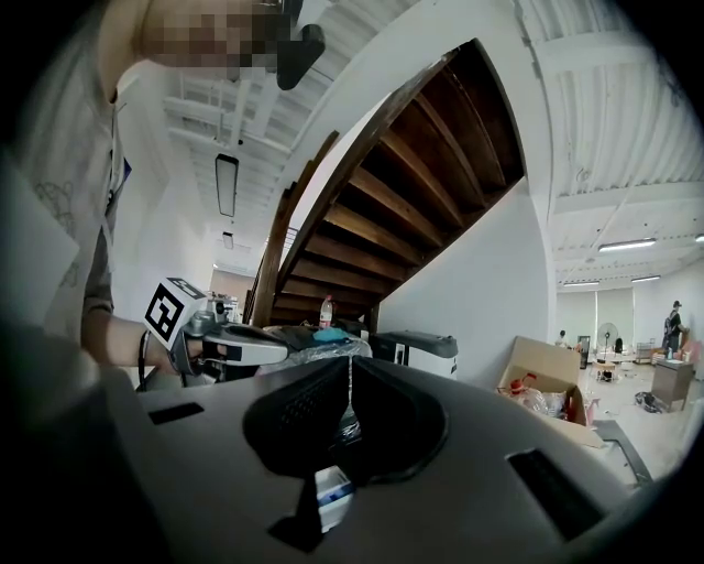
Question: Now determine: the spot at x=484, y=322 or the spot at x=221, y=264, which is farther from the camera?
Answer: the spot at x=221, y=264

Question: Depth of the spot at x=264, y=167 from the viewer?
Answer: approx. 154 cm

Question: the depth at the spot at x=233, y=176?
Answer: approx. 123 cm

Question: Tell me how far into the scene the spot at x=274, y=145 sits, measured from the camera.
Answer: approx. 101 cm

